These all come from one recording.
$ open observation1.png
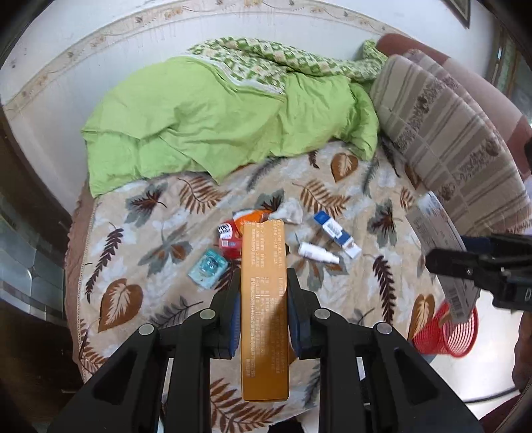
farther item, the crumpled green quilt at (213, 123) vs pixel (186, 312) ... The crumpled green quilt at (213, 123).
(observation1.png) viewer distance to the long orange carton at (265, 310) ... 93 mm.
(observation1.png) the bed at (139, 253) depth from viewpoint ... 444 mm.
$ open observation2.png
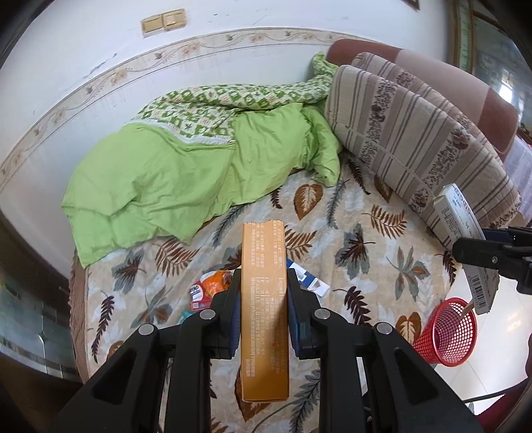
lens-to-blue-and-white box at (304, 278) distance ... 472 mm.
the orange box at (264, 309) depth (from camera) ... 93 mm.
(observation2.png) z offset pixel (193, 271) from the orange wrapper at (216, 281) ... 95 mm.
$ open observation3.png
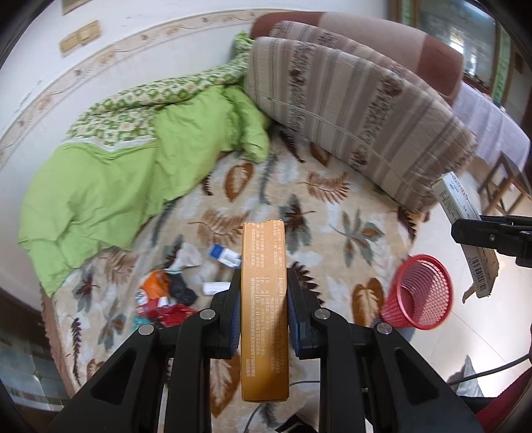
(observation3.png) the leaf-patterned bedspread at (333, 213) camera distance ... 558 mm.
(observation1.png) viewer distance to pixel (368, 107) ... 628 mm.
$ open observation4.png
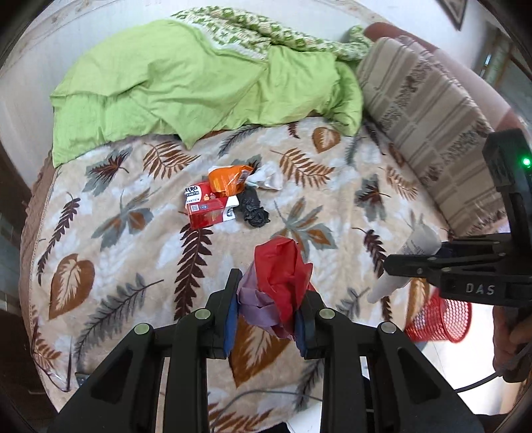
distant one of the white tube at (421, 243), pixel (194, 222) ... Pixel (194, 222).
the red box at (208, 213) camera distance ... 346 mm.
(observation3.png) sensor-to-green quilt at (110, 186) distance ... 463 mm.
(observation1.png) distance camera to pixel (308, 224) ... 514 mm.
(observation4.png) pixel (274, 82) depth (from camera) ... 528 mm.
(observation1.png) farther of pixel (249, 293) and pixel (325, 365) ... Pixel (249, 293).
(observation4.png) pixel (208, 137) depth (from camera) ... 514 mm.
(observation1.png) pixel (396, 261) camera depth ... 452 mm.
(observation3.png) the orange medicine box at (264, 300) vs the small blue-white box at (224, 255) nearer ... The orange medicine box.
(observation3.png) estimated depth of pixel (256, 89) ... 621 mm.
